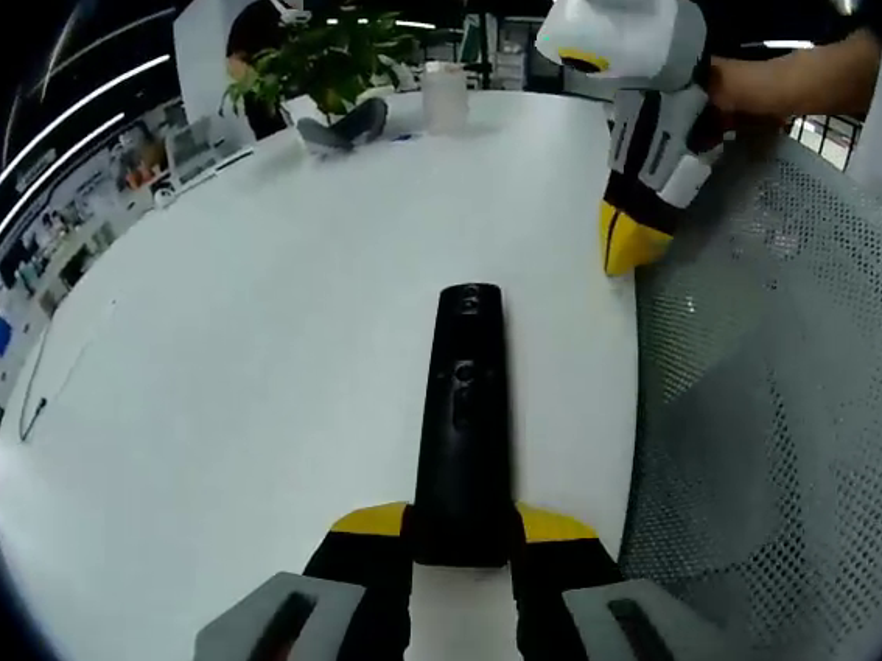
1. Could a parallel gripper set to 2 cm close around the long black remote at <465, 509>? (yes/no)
no
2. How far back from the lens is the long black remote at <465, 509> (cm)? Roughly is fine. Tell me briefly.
The z-distance from the camera to the long black remote at <465, 509> is 10 cm.
